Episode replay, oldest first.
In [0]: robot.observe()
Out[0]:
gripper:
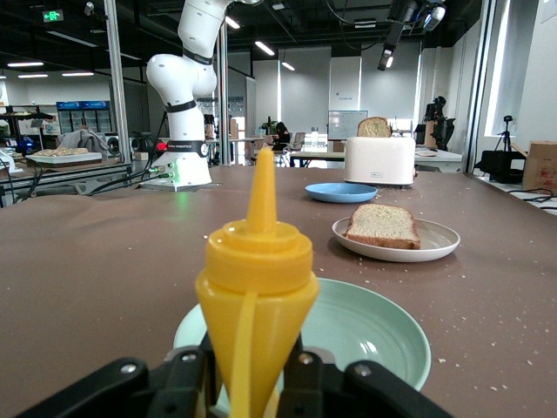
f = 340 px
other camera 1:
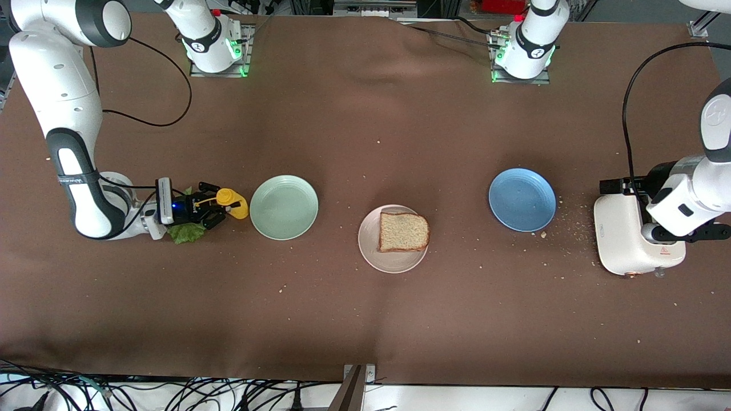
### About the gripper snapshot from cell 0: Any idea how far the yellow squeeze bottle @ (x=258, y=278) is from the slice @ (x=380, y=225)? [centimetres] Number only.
49.0

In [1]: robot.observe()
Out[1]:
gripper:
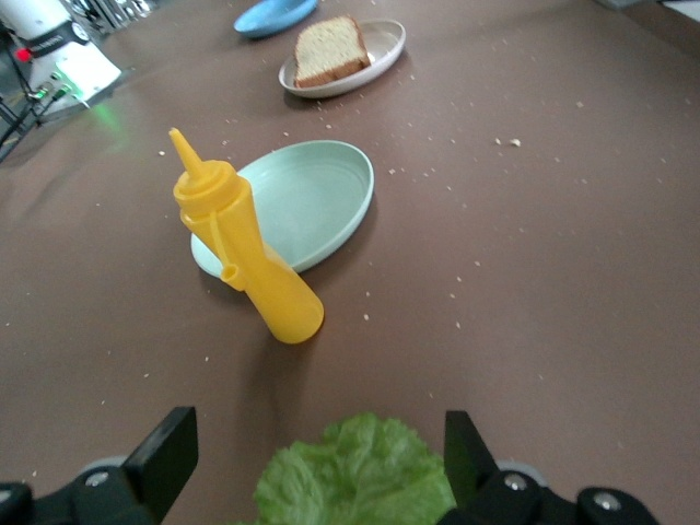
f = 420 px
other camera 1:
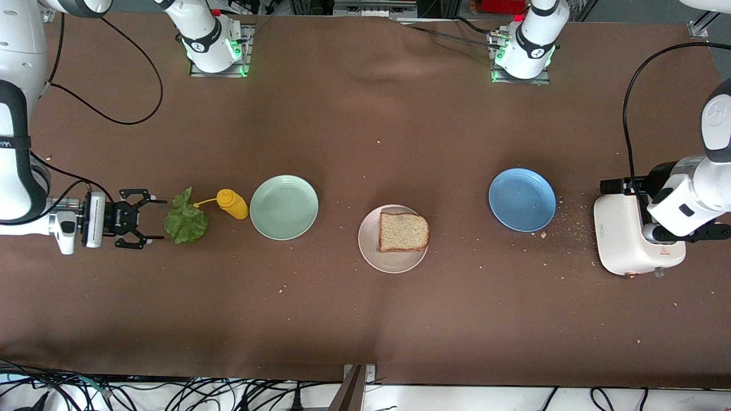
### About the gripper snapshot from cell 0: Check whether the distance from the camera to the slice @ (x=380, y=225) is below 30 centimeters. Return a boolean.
False

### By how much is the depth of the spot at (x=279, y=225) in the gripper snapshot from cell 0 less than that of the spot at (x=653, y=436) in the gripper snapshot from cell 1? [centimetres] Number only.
9.9

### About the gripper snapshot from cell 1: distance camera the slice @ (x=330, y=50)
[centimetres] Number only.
63.2

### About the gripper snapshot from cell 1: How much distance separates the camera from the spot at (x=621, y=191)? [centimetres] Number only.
32.8

